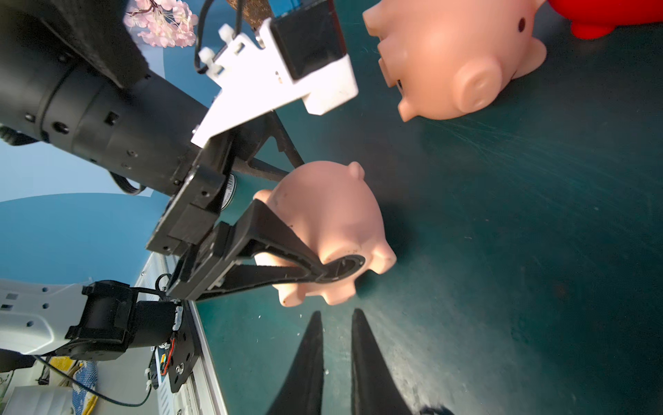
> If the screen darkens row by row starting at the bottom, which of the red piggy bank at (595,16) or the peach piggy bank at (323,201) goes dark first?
the peach piggy bank
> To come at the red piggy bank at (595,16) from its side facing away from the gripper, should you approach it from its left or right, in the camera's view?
right
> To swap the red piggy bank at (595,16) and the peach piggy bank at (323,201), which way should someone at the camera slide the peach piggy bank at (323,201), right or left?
right
